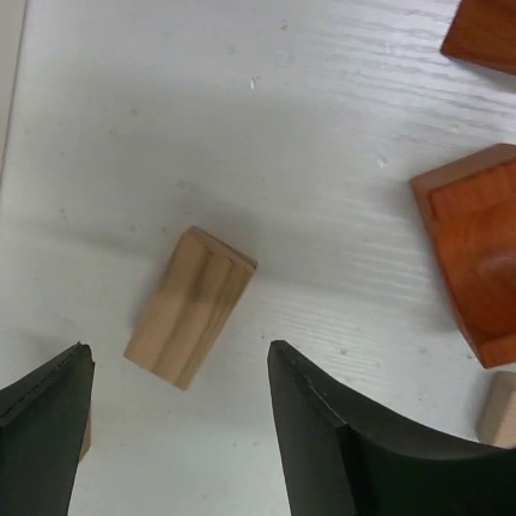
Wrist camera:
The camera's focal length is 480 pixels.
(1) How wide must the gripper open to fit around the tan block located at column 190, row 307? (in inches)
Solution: It measures about 1.2in.
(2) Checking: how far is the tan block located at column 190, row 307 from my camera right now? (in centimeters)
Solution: 17.8cm, roughly.
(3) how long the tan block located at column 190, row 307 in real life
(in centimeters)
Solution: 6.0cm or so.
